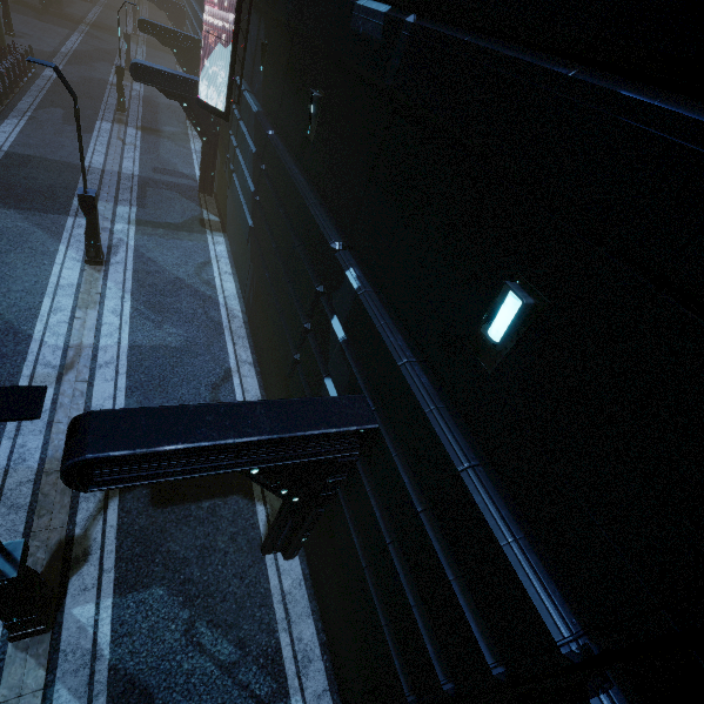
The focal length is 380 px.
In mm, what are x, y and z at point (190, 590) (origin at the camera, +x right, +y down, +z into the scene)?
(-3114, 4610, 7212)

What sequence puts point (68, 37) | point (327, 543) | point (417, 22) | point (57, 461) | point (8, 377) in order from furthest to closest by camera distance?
point (68, 37), point (8, 377), point (57, 461), point (327, 543), point (417, 22)

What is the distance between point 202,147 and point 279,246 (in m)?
12.4

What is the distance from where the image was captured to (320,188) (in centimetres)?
762

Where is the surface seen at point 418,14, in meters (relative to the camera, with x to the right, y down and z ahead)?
(0.85, -4.31, 4.82)

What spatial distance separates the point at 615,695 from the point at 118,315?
43.4 ft

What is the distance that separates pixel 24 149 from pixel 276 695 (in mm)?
22610

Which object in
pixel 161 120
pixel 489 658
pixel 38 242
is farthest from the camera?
pixel 161 120

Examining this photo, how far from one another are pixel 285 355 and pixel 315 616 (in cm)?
551

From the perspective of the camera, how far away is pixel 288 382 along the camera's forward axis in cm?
939

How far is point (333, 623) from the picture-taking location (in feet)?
23.2

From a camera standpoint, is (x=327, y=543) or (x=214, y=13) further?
(x=214, y=13)

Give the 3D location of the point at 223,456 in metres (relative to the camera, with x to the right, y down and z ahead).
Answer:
(-1.54, 1.25, 4.47)

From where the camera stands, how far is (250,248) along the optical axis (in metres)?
12.0

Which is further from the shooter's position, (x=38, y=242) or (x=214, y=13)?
(x=214, y=13)

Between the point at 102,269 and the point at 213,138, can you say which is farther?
the point at 213,138

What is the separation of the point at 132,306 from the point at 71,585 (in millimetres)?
8079

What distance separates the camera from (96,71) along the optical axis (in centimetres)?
2818

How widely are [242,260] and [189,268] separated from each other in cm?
220

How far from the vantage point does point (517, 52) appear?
3325mm

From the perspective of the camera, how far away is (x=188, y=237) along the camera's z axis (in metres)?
16.0

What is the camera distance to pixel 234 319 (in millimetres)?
13247

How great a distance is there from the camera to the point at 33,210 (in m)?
13.8
